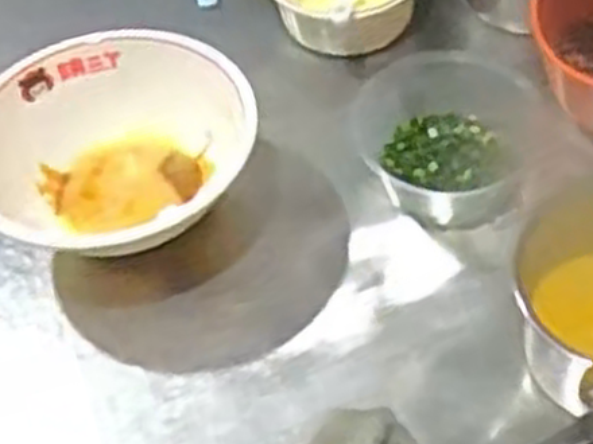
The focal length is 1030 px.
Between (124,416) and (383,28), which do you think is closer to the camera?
(124,416)

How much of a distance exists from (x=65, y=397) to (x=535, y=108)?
40.4 cm

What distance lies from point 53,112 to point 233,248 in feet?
0.539

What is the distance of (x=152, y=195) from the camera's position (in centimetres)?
78.4

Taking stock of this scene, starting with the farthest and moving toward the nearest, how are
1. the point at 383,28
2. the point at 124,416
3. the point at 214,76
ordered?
the point at 383,28 → the point at 214,76 → the point at 124,416

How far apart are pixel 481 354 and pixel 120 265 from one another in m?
0.262

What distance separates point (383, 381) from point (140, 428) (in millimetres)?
158

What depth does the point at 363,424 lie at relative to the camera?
0.628 metres

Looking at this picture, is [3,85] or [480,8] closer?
[3,85]

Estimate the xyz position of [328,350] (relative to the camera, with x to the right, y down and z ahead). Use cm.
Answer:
(2.2, 8.7, 71.1)

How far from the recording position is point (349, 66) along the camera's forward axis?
2.870 ft

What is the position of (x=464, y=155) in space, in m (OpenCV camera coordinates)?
(0.127, -0.050, 0.771)

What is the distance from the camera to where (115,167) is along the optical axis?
78.2 cm

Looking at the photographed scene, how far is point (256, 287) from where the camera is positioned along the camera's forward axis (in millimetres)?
747

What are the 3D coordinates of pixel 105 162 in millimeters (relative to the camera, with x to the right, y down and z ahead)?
(-138, -45, 782)

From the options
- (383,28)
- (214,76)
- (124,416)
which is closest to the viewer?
(124,416)

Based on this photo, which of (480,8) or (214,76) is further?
(480,8)

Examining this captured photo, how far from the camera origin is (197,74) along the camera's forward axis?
2.535ft

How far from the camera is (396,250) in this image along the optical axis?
0.770 meters

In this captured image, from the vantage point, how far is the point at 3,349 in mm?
735

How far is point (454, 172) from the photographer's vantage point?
76.1 cm

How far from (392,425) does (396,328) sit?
0.320 feet

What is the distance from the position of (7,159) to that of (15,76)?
0.061 metres
